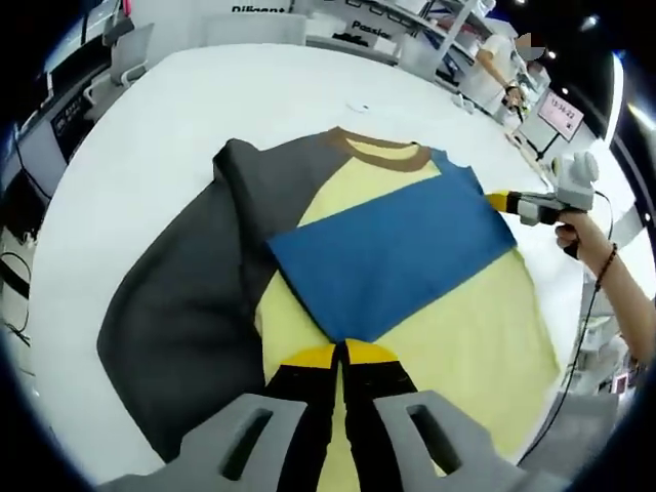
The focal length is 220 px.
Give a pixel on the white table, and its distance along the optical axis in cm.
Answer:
(236,92), 24.1 cm

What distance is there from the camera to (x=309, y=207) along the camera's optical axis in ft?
0.530

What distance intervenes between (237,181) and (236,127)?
0.106 m

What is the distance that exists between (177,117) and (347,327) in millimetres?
303

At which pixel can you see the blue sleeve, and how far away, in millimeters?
[394, 254], 162 millimeters

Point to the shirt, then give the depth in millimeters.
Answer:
(482, 338), 152 millimeters

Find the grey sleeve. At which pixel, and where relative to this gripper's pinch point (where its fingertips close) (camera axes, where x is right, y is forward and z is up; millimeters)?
(190,297), offset (-81, -19, 20)

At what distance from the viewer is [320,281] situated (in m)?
0.135

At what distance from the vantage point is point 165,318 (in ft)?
0.308

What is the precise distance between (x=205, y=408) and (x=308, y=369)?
0.231 ft

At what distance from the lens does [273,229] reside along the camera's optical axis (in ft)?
0.460

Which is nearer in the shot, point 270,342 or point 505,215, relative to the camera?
point 270,342

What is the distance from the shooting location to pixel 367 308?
136 millimetres

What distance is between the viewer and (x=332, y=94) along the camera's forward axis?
303mm

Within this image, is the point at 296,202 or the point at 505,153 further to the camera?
the point at 505,153

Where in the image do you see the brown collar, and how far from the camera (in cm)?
[384, 152], 23.3 cm

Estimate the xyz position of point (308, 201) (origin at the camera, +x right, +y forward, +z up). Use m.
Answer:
(-0.019, 0.164, 0.034)

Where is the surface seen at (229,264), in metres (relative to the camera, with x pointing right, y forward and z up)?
(-0.064, 0.122, -0.012)

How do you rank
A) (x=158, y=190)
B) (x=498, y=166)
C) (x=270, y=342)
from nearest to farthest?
(x=270, y=342) → (x=158, y=190) → (x=498, y=166)

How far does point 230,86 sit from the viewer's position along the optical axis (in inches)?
9.78

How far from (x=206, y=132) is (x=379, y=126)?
234mm

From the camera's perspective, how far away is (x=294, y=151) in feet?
0.629
